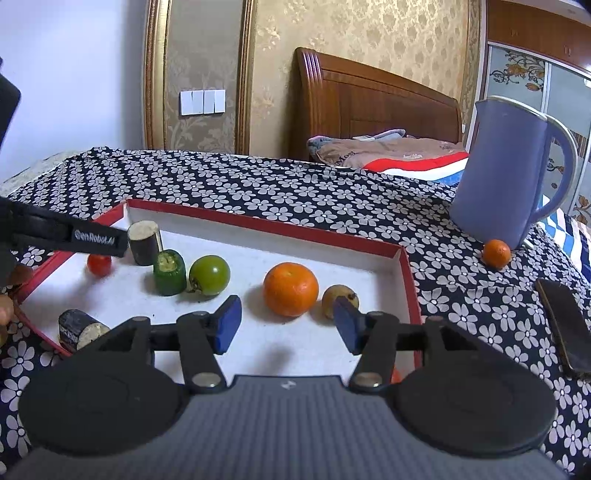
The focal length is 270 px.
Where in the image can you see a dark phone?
[565,329]

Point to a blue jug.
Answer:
(506,177)

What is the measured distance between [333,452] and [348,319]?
0.224 ft

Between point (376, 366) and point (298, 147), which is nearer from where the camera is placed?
point (376, 366)

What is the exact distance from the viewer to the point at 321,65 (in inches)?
41.94

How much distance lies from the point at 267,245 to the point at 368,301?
11.4 centimetres

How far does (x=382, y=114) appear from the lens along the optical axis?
4.457 ft

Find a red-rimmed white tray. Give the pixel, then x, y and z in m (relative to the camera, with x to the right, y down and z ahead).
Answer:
(259, 225), at (-0.028, -0.008, 0.272)

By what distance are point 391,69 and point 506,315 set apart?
5.475 ft

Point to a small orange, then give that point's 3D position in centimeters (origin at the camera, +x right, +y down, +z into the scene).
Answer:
(496,253), at (27.7, 2.6, 28.7)

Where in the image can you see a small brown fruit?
(332, 294)

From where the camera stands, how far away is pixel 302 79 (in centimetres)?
104.7

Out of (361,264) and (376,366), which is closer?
(376,366)

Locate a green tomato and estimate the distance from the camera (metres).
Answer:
[209,275], 0.210 metres

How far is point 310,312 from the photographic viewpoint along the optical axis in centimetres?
21.8

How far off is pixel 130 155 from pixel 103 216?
0.407m

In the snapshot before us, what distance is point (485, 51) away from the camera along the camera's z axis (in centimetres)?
208.9

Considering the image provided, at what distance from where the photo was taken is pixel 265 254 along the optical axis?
277 mm

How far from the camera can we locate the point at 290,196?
416mm

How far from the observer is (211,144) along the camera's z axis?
3.268 feet

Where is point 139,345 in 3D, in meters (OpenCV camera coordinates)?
(-0.043, 0.033, 0.068)

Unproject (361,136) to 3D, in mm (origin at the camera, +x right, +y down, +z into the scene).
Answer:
(378, -495, 1305)

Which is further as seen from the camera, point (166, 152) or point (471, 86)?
point (471, 86)
